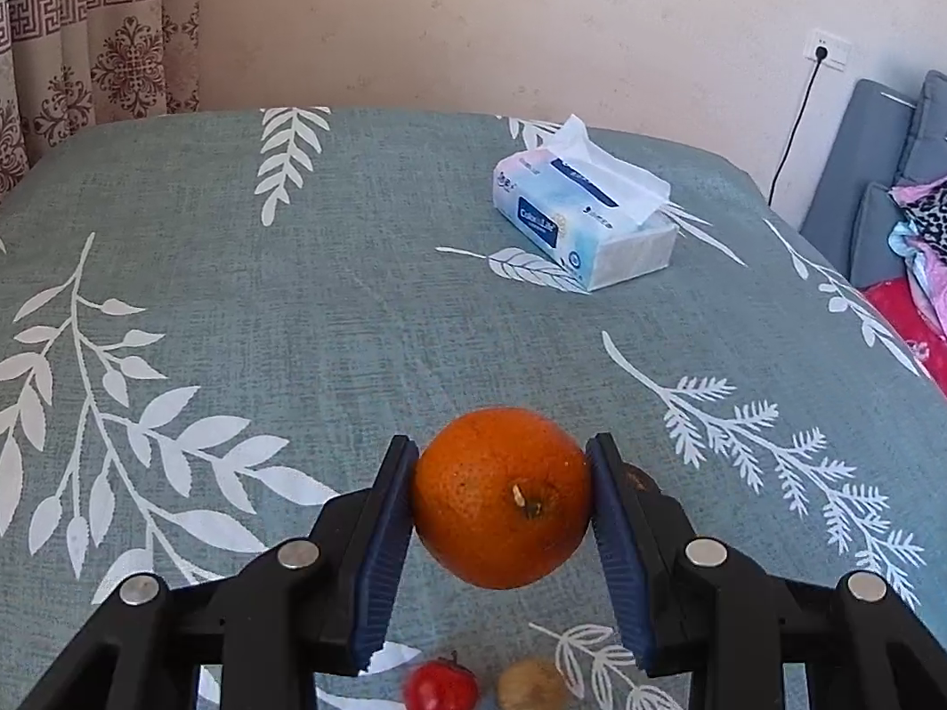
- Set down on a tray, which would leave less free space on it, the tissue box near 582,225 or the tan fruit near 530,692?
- the tissue box
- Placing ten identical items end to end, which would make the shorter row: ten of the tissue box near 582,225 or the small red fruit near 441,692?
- the small red fruit
